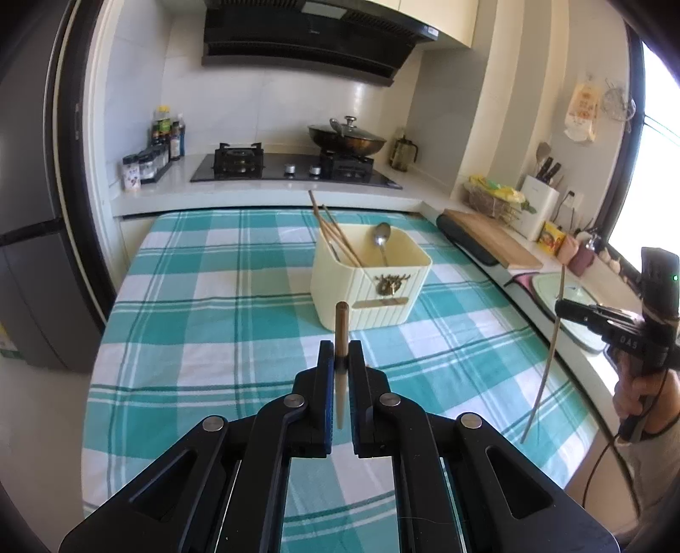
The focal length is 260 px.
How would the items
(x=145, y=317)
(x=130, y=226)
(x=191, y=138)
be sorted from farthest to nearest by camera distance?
(x=191, y=138) → (x=130, y=226) → (x=145, y=317)

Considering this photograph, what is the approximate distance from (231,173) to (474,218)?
832 mm

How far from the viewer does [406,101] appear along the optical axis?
114.4 centimetres

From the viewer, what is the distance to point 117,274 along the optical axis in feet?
1.967

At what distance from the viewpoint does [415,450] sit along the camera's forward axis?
0.050 m

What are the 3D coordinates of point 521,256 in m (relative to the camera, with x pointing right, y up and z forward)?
(0.534, 0.072, 0.626)

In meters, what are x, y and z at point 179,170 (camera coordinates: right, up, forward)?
(-0.572, 0.402, 0.764)

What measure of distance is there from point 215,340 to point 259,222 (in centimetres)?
38.4

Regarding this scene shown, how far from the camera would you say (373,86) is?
1051 mm

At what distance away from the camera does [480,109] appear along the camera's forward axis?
781 millimetres

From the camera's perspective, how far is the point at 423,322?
460 millimetres

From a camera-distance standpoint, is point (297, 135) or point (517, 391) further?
point (297, 135)

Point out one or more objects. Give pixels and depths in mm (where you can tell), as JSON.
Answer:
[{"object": "thin wooden chopstick", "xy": [341, 340]}, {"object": "teal-and-white plaid tablecloth", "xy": [204, 323], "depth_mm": 365}, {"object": "cream ribbed utensil holder", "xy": [366, 294], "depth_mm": 368}]

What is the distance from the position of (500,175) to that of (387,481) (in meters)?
1.186

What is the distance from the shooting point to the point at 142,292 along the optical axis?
1.245 feet

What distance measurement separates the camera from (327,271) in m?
0.372

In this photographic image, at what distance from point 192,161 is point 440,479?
3.776ft

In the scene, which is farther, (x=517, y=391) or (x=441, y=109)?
(x=441, y=109)
